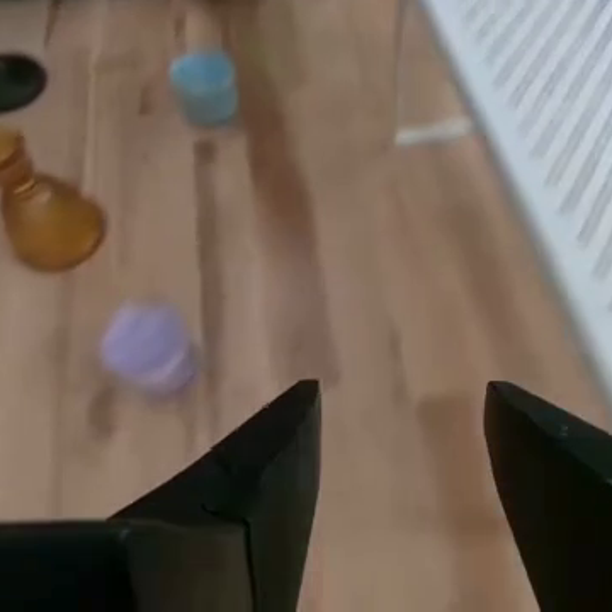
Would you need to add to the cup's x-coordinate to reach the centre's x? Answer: yes
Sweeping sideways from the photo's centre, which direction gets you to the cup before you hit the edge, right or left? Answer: left
